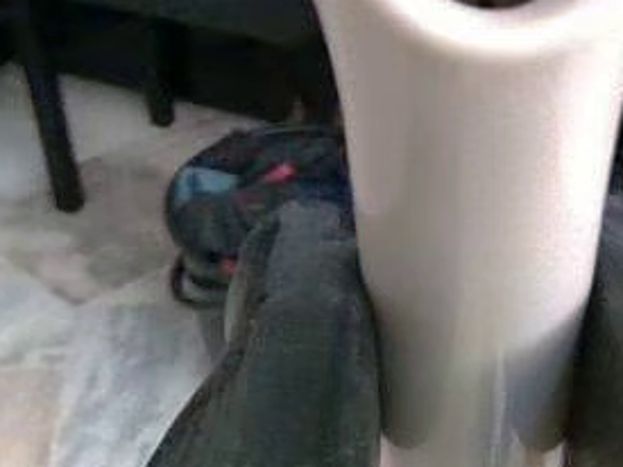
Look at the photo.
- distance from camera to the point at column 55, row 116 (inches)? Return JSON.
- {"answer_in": 50.5}
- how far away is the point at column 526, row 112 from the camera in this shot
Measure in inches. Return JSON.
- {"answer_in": 2.4}
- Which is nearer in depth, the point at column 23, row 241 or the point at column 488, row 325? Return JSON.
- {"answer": "point at column 488, row 325"}
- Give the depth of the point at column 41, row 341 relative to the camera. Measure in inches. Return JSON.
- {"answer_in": 46.2}
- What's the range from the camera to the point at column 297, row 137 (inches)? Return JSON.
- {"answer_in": 40.7}
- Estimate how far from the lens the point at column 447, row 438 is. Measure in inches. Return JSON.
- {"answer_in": 3.5}
